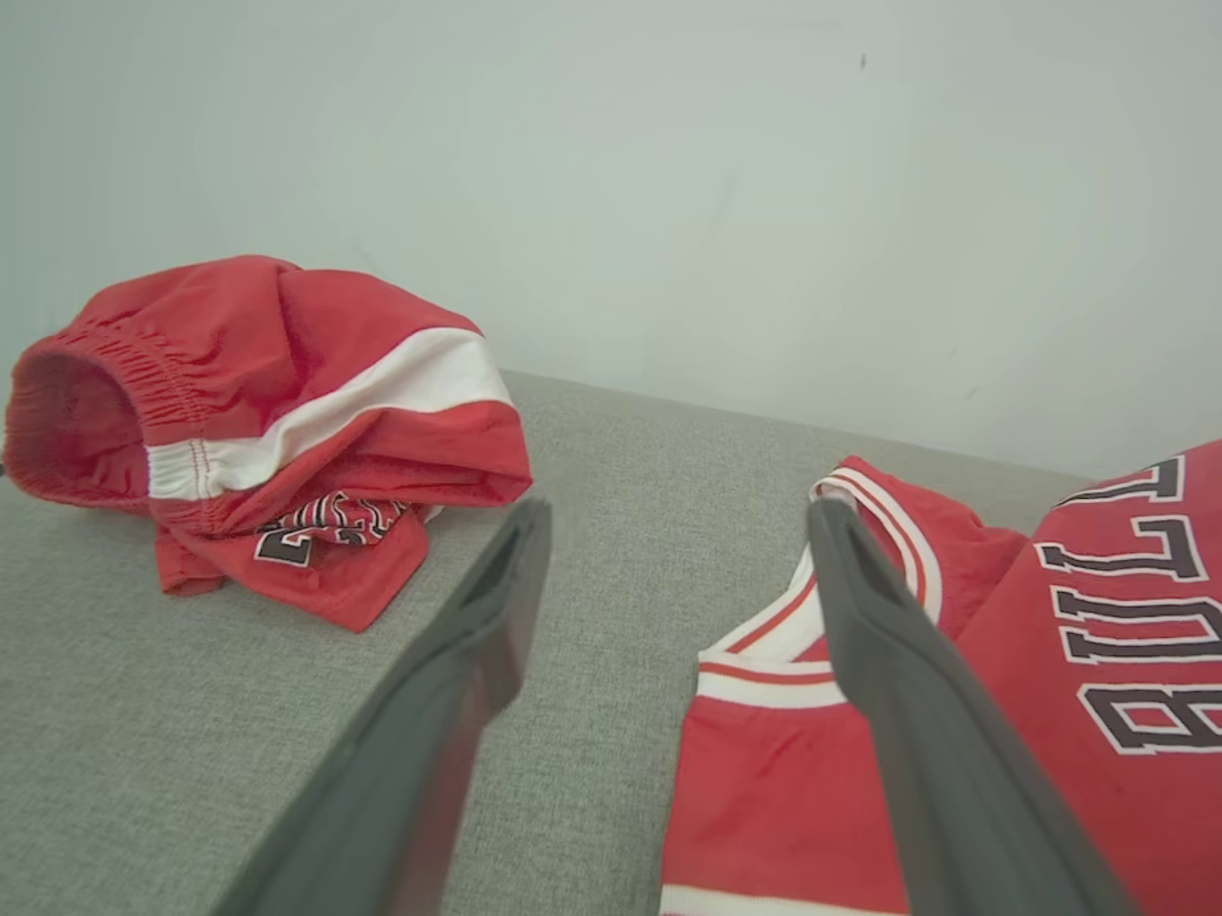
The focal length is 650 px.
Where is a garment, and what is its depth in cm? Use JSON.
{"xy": [262, 403], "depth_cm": 22.5}
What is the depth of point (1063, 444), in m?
0.63
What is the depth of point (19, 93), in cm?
52.3
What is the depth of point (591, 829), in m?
0.19
